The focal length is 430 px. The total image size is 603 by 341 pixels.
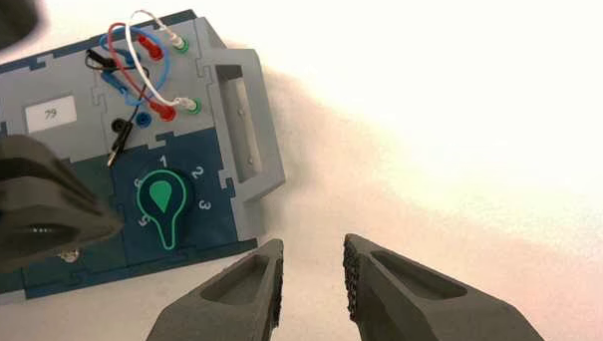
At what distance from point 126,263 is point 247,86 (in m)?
0.184

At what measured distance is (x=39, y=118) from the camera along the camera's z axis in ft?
1.246

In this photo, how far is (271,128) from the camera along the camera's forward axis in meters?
0.356

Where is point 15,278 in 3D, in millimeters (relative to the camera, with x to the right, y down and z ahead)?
(-254, 96, 366)

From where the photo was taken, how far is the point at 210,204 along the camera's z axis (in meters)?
0.354

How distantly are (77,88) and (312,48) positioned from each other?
23.0cm

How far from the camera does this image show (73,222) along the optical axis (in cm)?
22.2

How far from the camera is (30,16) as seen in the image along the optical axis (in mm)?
147

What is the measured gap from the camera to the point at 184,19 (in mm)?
376

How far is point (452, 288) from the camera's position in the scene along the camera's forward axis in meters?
0.094

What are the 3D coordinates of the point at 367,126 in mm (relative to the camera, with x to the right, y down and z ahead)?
(66, -45, 429)

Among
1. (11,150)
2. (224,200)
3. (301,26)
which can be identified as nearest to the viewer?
(11,150)

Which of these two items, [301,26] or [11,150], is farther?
[301,26]

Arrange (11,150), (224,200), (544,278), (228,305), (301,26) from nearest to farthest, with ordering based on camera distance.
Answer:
(228,305) → (11,150) → (224,200) → (544,278) → (301,26)

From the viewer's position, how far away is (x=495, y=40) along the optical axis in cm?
42.2

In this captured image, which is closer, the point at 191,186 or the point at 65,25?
the point at 191,186

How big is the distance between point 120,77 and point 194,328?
13.75 inches

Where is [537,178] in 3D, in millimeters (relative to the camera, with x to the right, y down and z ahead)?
(224, 8, 407)

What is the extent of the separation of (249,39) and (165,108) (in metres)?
0.139

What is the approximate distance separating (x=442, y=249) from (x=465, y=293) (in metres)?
0.340

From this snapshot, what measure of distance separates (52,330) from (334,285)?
1.015 ft

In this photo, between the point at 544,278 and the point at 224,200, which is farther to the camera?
the point at 544,278

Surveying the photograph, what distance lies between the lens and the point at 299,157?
1.424ft
